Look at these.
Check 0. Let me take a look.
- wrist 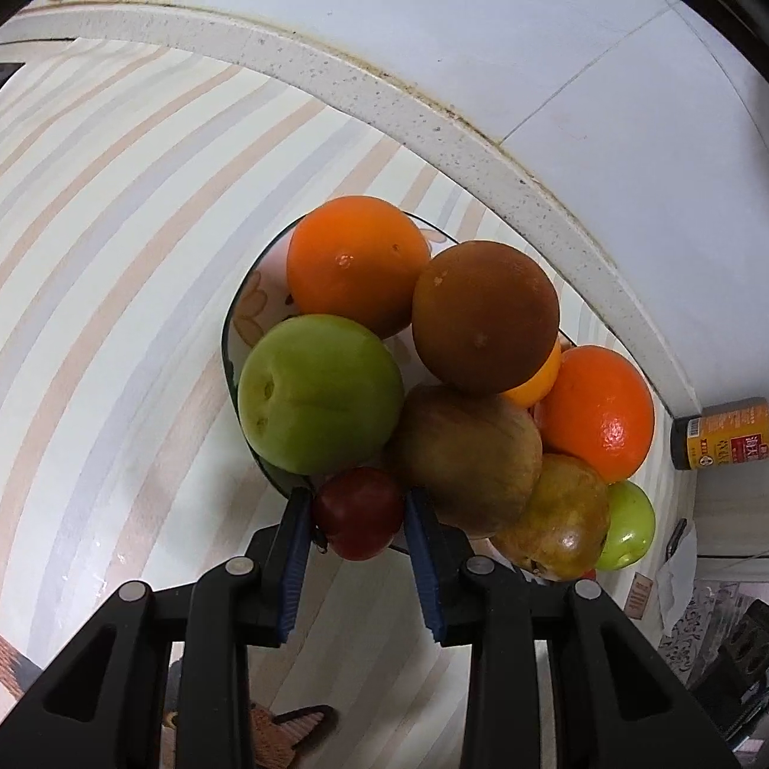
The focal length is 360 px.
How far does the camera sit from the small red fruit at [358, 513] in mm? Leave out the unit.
111

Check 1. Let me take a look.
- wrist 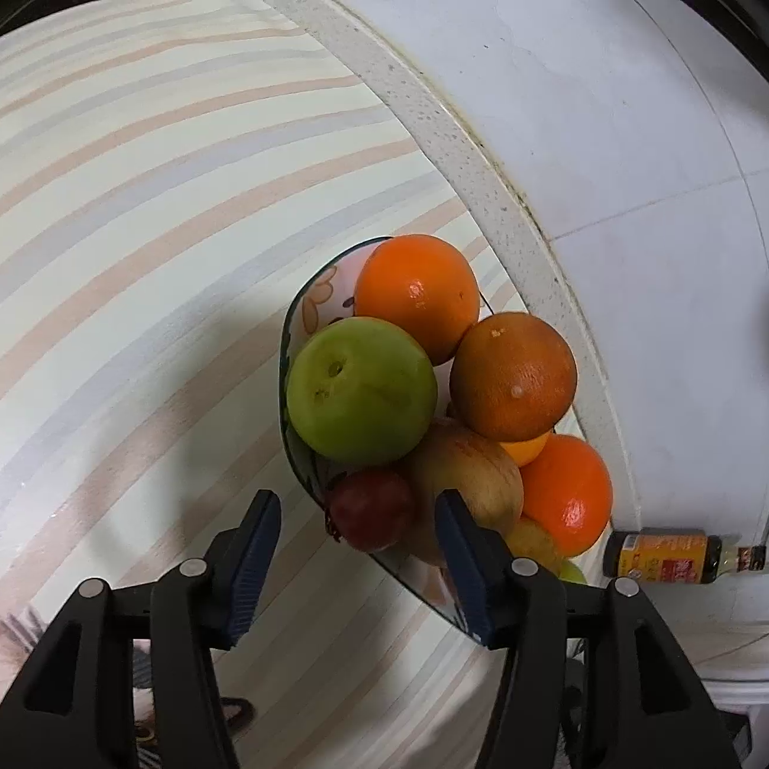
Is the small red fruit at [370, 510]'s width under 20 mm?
Nope

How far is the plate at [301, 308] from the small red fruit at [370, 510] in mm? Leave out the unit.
81

